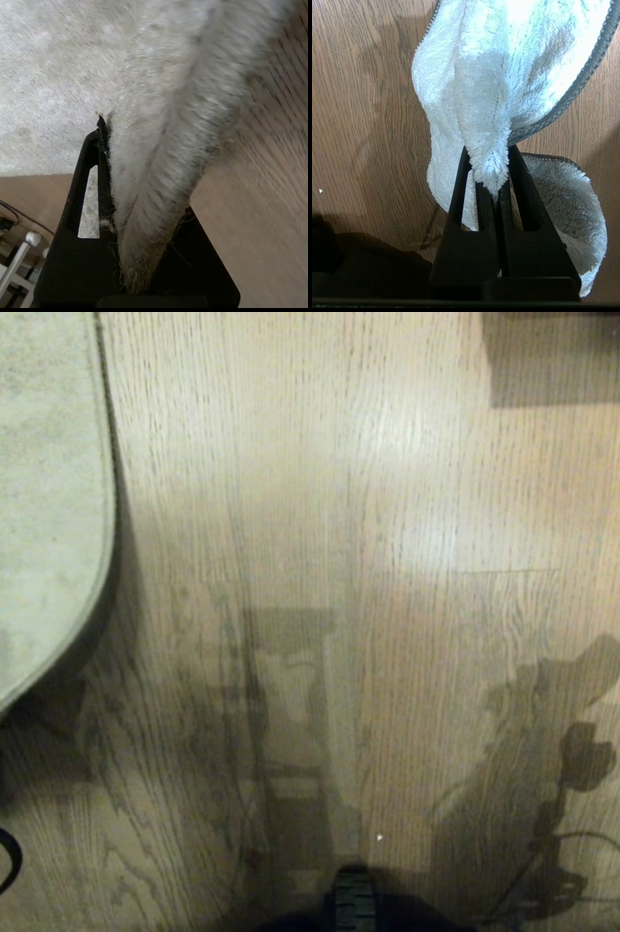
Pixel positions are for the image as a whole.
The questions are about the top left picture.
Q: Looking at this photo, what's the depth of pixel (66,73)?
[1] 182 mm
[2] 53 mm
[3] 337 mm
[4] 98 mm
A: 3
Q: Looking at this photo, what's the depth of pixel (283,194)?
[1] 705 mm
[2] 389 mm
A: 2
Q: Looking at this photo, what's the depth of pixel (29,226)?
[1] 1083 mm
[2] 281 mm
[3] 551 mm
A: 1
